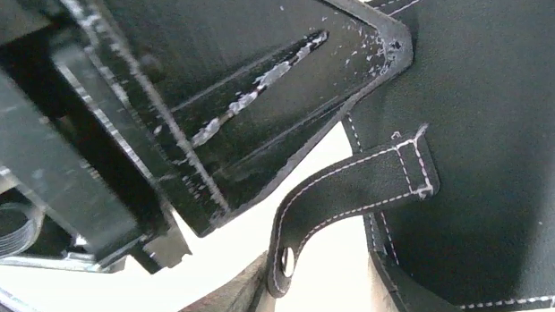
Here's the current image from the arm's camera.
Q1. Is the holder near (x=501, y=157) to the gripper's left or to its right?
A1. right

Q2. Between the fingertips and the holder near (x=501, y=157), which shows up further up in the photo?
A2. the holder near (x=501, y=157)

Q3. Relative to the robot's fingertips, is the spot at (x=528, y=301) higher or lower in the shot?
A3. lower

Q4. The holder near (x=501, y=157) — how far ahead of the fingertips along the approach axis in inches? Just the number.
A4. 0.3

